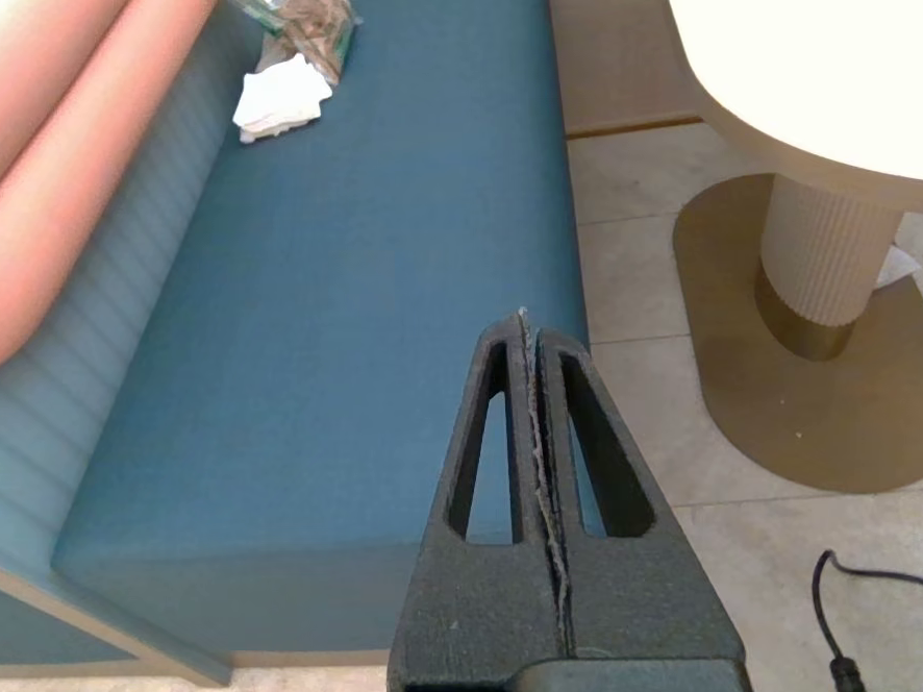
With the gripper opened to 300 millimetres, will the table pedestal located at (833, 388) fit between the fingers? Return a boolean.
false
